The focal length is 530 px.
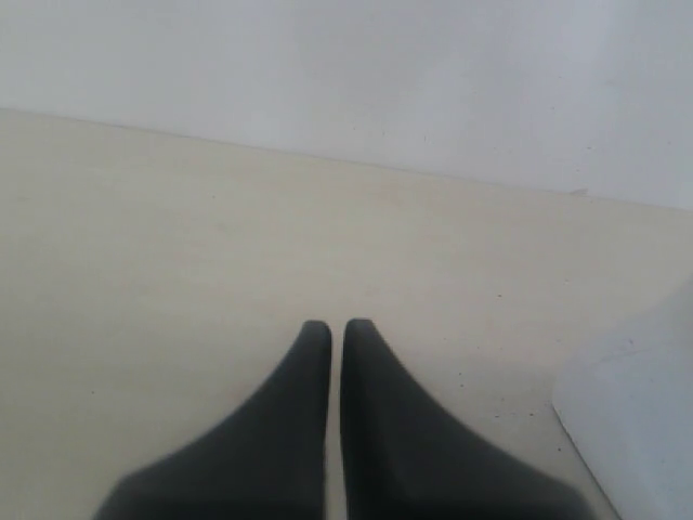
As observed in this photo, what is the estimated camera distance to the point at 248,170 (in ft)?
2.021

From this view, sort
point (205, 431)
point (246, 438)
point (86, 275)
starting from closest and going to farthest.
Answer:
1. point (246, 438)
2. point (205, 431)
3. point (86, 275)

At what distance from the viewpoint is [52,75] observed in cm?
61.6

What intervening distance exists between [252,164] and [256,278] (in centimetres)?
22.2

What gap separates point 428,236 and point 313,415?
49.1cm

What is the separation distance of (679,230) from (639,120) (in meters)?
0.146

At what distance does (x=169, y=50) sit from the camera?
602 mm

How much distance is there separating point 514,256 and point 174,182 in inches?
14.32

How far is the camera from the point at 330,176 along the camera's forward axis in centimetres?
63.9

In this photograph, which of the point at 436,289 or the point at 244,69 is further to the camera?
the point at 244,69

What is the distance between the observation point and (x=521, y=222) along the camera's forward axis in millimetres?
621

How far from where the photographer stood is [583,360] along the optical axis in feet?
1.306

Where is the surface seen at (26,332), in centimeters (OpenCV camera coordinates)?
(-21.4, 6.5, 36.2)

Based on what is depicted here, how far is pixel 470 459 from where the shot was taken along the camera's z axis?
0.210 ft

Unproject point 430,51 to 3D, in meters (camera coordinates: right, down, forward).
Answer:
(0.097, -0.209, 0.607)

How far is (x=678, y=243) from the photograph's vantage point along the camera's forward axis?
642 mm

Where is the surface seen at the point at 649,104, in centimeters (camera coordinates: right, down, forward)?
(36.7, -15.8, 64.8)

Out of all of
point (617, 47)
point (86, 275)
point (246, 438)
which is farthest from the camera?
point (617, 47)

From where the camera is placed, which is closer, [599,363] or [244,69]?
[599,363]

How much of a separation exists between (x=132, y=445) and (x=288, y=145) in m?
0.435

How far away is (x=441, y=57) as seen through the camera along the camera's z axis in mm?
612

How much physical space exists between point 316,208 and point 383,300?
0.155 m

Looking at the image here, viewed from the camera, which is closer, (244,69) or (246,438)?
(246,438)
